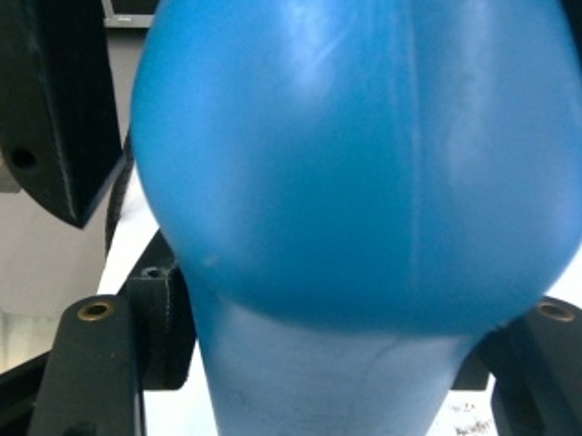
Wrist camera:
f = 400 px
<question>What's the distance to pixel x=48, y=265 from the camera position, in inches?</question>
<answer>39.8</answer>
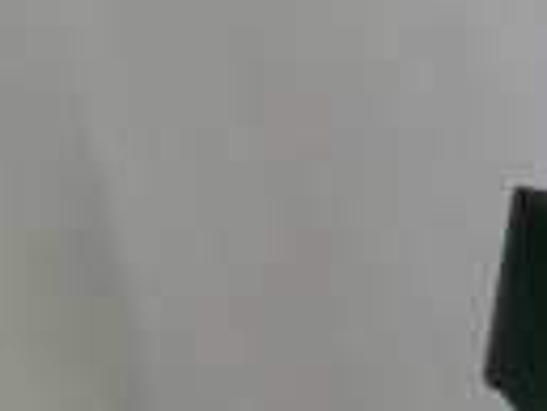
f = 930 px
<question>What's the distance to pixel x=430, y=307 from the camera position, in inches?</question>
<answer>9.4</answer>
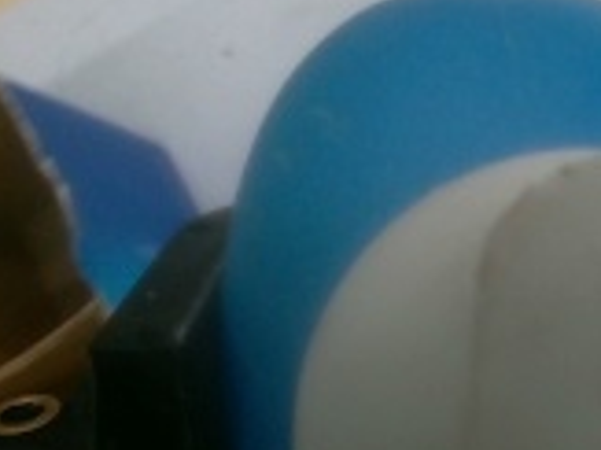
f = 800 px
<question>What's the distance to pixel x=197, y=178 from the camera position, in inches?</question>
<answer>17.9</answer>
